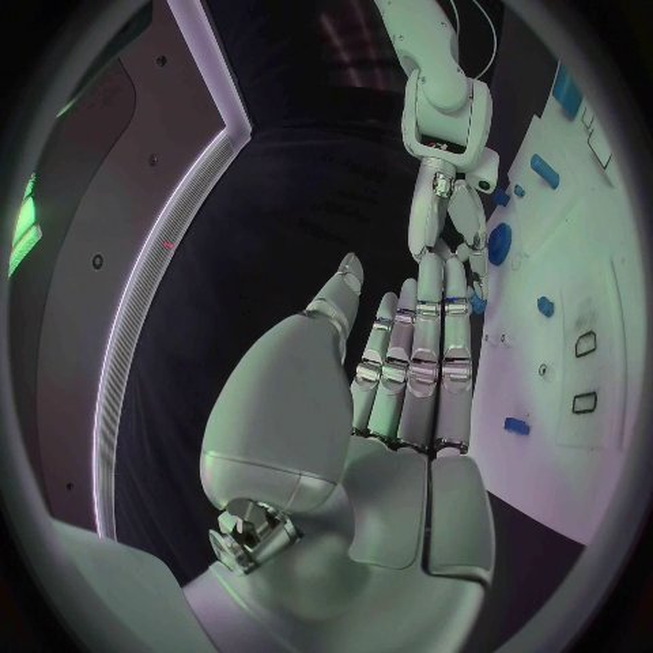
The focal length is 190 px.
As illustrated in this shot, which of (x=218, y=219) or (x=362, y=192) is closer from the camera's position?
(x=362, y=192)

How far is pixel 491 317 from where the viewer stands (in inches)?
9.15

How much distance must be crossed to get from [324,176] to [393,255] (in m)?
0.52

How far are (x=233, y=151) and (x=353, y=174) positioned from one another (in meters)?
1.07

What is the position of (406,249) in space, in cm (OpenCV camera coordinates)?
(29.0, -23.5, 64.1)

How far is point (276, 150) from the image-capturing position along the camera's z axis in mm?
1000

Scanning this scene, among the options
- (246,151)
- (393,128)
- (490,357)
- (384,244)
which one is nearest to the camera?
(490,357)

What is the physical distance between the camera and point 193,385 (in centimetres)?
67.0

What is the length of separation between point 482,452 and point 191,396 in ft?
3.15

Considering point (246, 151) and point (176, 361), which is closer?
point (176, 361)

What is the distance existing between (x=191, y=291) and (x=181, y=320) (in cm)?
13.2

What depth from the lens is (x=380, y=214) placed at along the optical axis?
698 mm

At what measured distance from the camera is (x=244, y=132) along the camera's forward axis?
110.6 cm

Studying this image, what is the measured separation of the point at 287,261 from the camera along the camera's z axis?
722 millimetres

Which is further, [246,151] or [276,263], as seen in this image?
[246,151]

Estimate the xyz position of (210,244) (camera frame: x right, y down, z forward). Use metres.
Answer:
(-0.676, -0.374, 0.872)

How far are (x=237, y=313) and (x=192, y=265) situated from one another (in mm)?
494

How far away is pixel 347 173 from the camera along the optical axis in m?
0.80

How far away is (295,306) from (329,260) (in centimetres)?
19.1

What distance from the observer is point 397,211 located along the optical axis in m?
0.69

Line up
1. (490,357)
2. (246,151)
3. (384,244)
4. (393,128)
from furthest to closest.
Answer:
(246,151), (393,128), (384,244), (490,357)

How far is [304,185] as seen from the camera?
833 mm

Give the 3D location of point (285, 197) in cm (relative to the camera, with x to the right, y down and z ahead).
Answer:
(-22.7, -52.5, 83.4)
